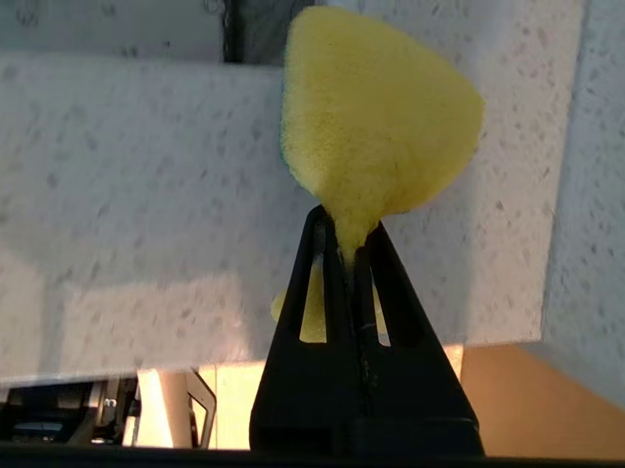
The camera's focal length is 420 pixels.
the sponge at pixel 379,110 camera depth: 12 centimeters
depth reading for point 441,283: 17 centimeters
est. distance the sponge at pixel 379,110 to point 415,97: 1 centimeter
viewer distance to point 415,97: 12 centimeters
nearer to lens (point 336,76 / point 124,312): Point 336,76
